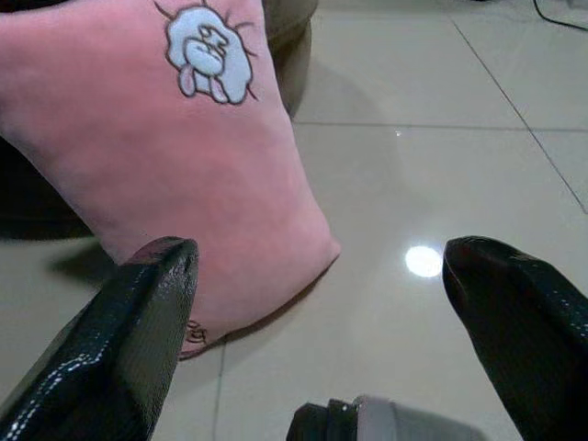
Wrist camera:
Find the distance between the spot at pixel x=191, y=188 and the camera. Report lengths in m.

Its depth is about 0.342 metres.

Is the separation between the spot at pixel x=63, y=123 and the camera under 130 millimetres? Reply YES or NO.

NO

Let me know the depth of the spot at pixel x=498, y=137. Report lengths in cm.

Approximately 78.4 centimetres.

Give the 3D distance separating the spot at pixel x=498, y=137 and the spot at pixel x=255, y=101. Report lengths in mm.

About 632 millimetres.

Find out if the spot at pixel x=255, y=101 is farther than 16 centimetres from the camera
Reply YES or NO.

YES

